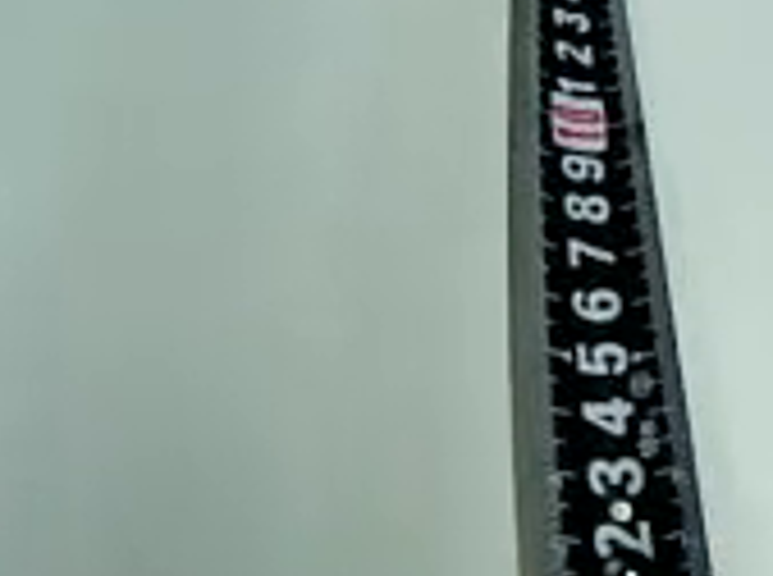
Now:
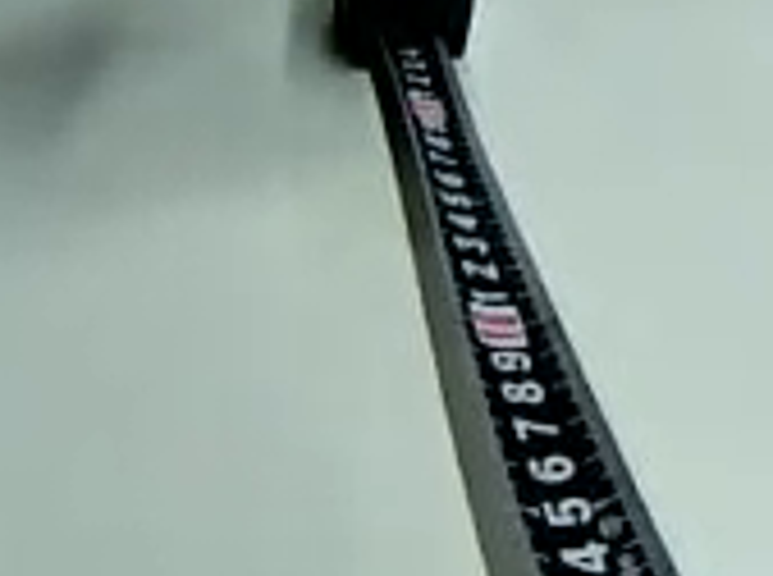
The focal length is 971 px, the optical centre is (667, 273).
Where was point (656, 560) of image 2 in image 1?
[677, 434]
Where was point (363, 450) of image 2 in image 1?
[420, 242]
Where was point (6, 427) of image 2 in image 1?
[69, 175]
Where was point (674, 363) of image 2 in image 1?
[765, 193]
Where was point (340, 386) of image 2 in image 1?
[410, 164]
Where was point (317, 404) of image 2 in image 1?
[383, 183]
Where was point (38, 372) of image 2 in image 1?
[109, 116]
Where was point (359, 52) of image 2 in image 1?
out of view
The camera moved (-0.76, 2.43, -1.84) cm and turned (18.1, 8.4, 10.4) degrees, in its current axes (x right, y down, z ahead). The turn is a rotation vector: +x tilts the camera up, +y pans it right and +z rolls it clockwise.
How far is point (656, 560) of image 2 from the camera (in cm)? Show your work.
Match in image 1: (677, 434)
Lens distortion: too large to triangulate
Depth by eye ~ 14.9 cm
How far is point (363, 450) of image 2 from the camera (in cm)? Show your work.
Match in image 1: (420, 242)
Lens distortion: too large to triangulate
Depth by eye ~ 17.8 cm
